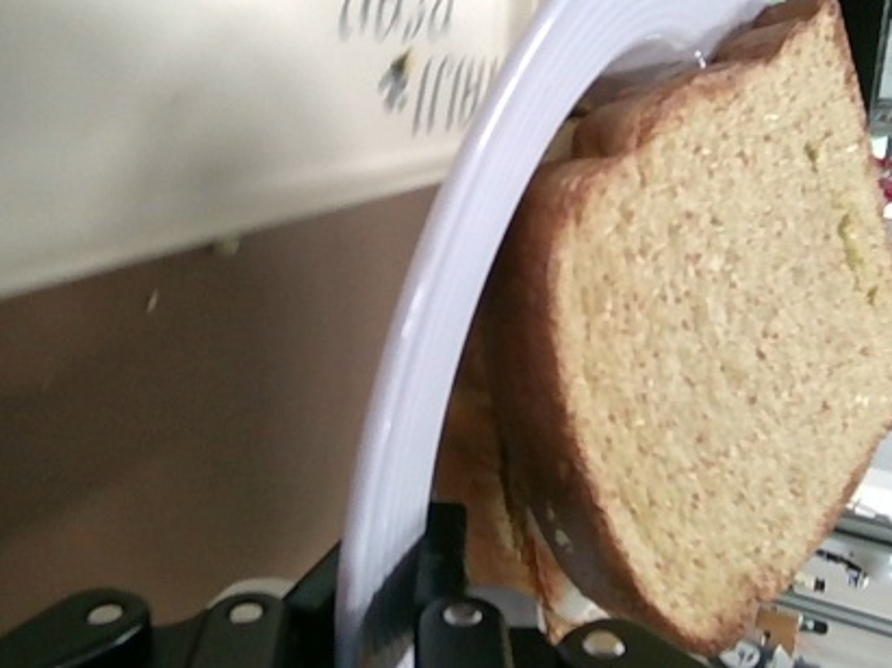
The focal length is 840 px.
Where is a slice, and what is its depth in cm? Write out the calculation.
Position in the image: (704, 361)
Opposite edges: (637, 95), (760, 601)
Apparent span = √((760 - 637)² + (601 - 95)²) = 521 px
Real span ≈ 10.9 cm
Distance = focal length × real span / apparent span = 840 × 10.9 / 521 = 17.6 cm
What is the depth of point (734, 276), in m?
0.179
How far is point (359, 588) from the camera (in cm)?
12.3
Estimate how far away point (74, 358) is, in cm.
20.9
